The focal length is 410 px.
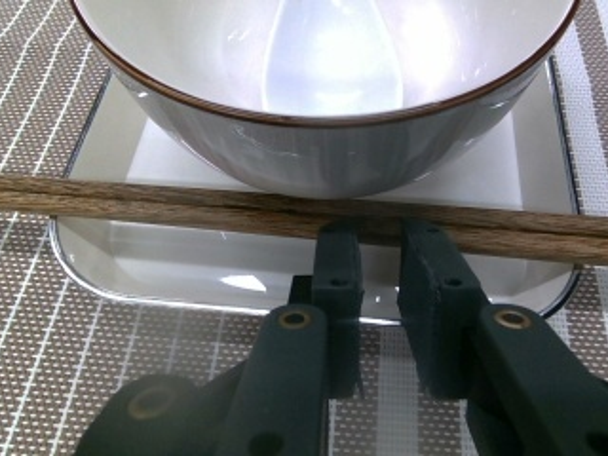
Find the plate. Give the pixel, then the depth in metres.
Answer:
(130, 265), 0.134 metres

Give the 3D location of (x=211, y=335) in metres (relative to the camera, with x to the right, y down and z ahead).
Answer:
(-0.027, 0.032, 0.125)

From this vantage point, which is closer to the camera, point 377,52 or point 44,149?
point 377,52

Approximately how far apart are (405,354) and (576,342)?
51 mm

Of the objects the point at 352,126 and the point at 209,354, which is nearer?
the point at 352,126

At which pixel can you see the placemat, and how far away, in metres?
[16,333], 0.131 metres

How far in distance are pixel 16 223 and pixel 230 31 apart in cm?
9.7

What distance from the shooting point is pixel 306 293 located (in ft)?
0.268

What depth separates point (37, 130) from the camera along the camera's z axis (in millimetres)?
163

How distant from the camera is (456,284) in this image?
0.239 feet

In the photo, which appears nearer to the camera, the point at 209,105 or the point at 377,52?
the point at 209,105

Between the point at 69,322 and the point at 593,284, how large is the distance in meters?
0.162

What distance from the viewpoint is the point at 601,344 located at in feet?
0.376

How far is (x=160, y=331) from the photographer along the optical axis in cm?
12.7

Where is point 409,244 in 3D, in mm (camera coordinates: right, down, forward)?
(23, 3, 87)

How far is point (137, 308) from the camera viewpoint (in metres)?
0.131

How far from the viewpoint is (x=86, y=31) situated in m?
0.084

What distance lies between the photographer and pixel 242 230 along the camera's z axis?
12.3 cm

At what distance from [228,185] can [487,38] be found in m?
0.094
